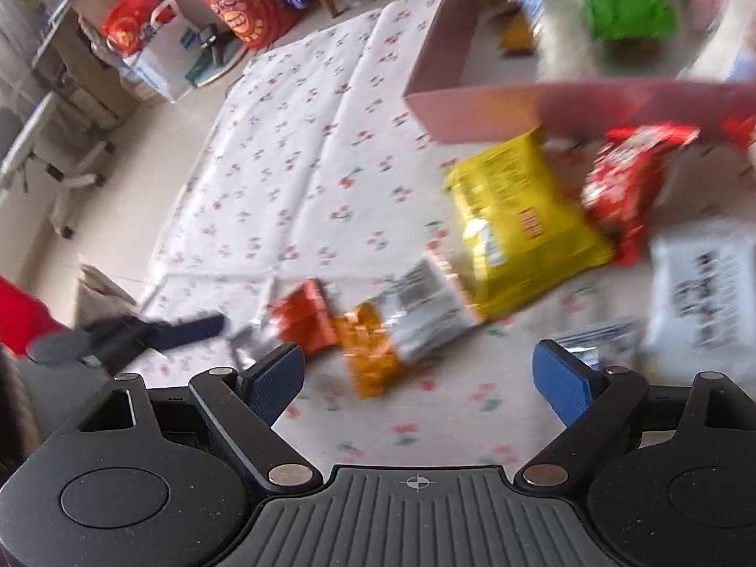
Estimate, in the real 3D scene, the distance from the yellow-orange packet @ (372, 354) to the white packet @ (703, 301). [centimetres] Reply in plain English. Estimated: 15.6cm.
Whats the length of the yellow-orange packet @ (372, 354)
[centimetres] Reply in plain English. 7.0cm end to end.
